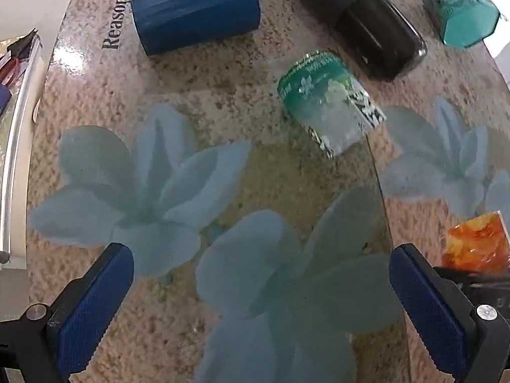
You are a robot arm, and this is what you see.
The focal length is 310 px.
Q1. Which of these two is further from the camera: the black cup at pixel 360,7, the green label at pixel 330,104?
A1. the black cup

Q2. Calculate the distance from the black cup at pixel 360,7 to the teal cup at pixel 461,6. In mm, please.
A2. 174mm

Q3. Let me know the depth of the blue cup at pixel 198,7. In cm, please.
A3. 24.8cm

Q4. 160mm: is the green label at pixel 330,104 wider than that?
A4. no

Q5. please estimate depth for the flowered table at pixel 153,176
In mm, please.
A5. 242mm

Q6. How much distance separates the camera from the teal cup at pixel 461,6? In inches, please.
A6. 12.3in

